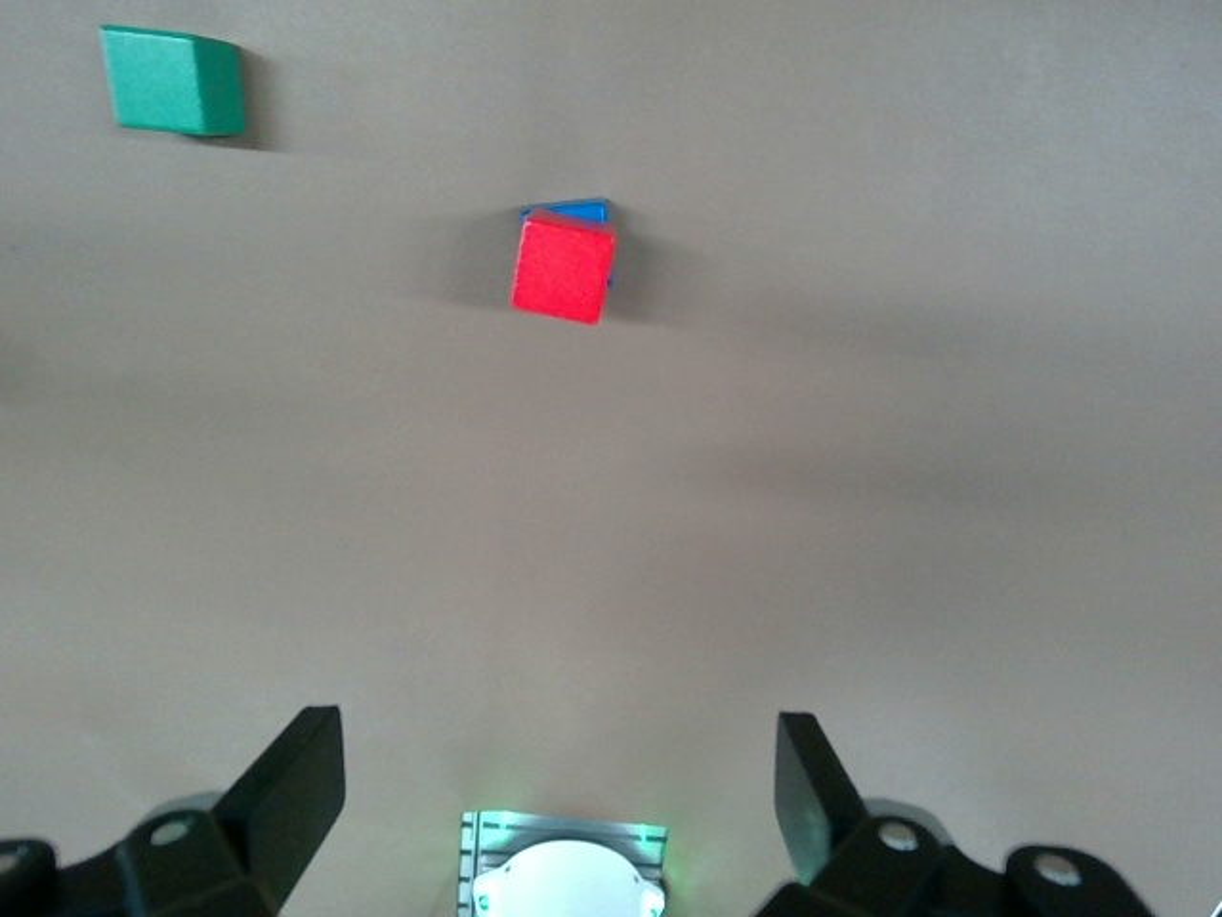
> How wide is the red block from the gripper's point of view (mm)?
51 millimeters wide.
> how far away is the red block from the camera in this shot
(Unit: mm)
394 millimeters or so.
